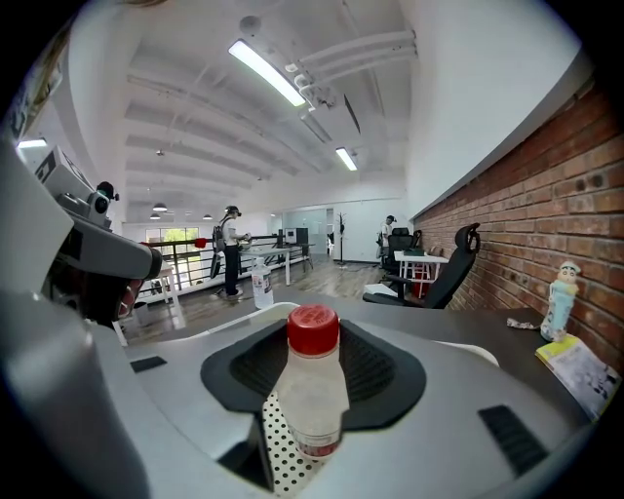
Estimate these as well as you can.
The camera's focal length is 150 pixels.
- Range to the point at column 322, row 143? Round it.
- 3.5 metres.
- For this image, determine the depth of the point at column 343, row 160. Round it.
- 3.3 metres.
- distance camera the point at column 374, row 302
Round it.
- 0.8 metres.
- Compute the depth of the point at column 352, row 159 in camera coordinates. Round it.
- 3.2 metres.
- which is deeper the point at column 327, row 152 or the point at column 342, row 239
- The point at column 342, row 239.
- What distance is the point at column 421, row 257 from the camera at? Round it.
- 1.5 metres.
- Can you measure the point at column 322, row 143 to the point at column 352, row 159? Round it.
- 1.0 metres.
